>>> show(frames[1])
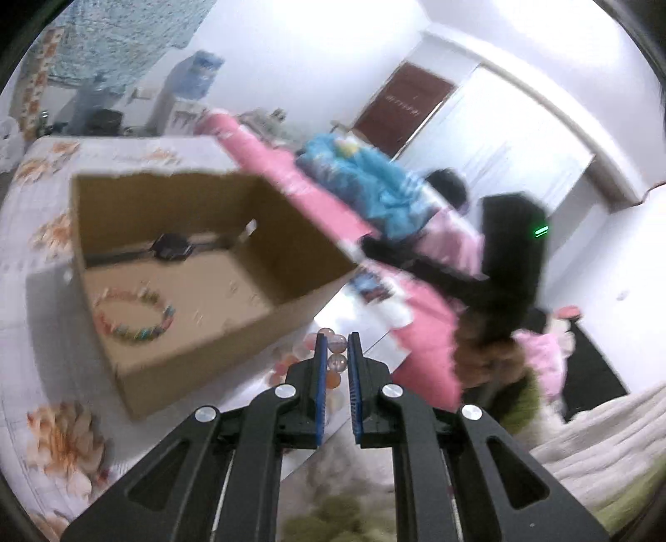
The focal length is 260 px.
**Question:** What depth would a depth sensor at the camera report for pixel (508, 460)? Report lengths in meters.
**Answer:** 0.04 m

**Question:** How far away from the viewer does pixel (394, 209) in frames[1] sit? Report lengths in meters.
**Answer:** 0.79 m

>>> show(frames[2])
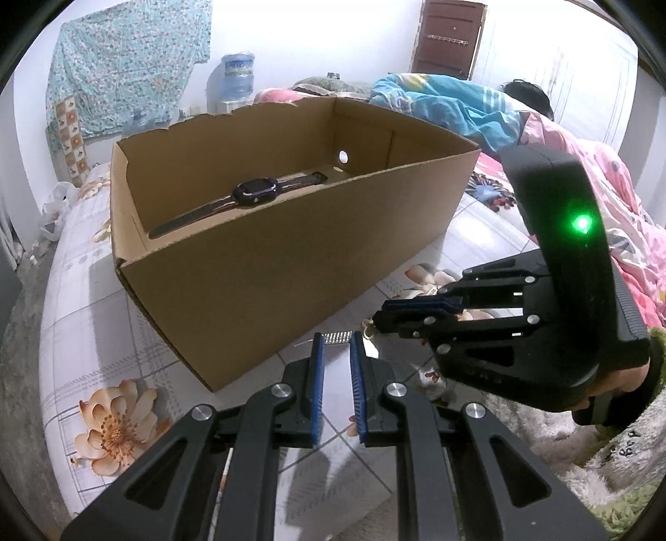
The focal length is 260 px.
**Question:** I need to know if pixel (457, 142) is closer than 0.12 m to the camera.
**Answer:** no

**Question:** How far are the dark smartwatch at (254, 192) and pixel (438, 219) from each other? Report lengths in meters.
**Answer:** 0.20 m

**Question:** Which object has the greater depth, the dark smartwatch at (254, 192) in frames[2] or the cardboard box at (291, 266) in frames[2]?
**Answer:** the dark smartwatch

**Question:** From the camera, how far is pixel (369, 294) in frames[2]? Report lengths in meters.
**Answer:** 0.21 m

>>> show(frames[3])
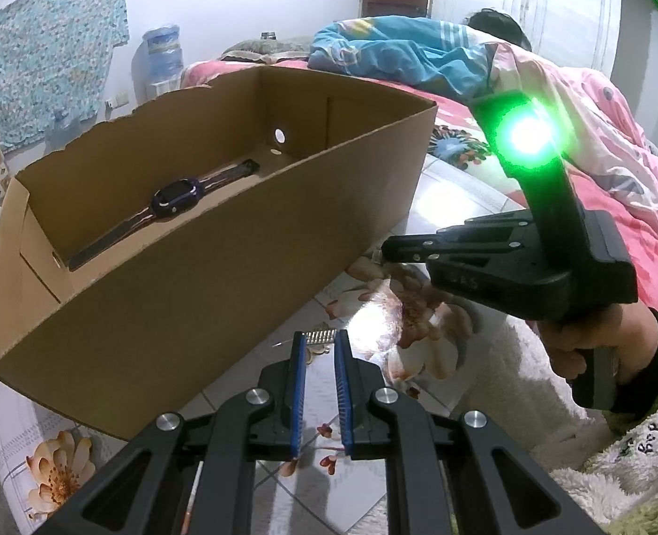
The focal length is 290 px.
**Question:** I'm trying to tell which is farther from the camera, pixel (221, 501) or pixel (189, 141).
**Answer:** pixel (189, 141)

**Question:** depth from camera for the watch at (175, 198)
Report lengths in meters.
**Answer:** 0.25 m

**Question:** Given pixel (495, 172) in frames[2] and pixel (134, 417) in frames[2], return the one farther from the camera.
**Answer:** pixel (495, 172) in frames[2]

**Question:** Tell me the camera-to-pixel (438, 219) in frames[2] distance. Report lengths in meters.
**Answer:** 0.23 m

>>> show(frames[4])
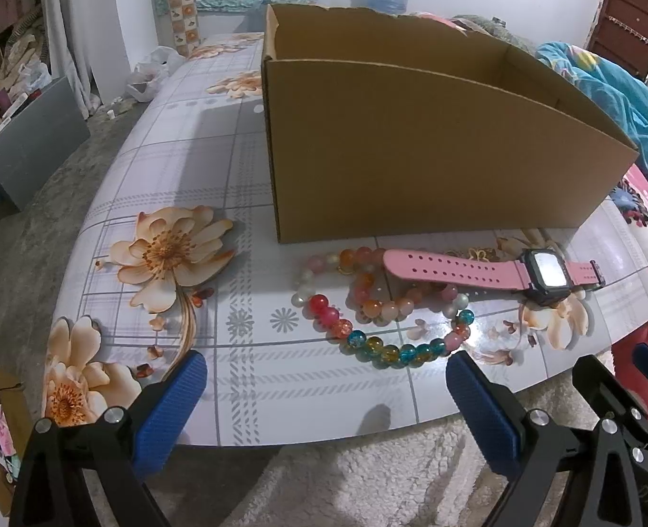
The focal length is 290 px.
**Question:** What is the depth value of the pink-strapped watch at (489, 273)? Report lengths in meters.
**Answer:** 0.19 m

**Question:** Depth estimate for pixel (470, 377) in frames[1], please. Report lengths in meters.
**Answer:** 0.20 m

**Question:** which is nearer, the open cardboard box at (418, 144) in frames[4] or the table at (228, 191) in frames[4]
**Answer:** the open cardboard box

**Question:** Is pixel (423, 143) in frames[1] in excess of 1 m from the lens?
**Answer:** yes

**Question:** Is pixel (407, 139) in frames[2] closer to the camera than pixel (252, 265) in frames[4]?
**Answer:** no

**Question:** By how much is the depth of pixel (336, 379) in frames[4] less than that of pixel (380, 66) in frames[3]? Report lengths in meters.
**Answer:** 0.42 m

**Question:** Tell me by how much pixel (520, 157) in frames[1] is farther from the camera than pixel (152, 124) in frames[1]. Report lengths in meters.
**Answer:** 0.46 m

